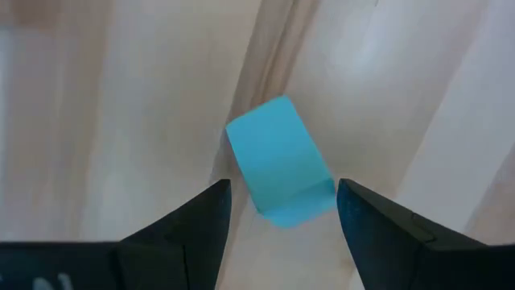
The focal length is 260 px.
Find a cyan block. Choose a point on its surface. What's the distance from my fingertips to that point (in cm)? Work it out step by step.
Where the fingertips would meet: at (285, 190), depth ≈ 10.9 cm
Cyan block: at (280, 171), depth ≈ 9.8 cm
Forward = object depth - fingertip depth = 9.8 - 10.9 = -1.1 cm
Right of the fingertips ≈ -0.3 cm
Down from the fingertips ≈ -0.9 cm
Total distance = sqrt(forward^2 + right^2 + down^2) = sqrt((-1.1)^2 + (-0.3)^2 + (-0.9)^2) = 1.5 cm
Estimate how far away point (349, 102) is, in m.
0.12
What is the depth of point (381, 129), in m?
0.12
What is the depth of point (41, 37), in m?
0.10
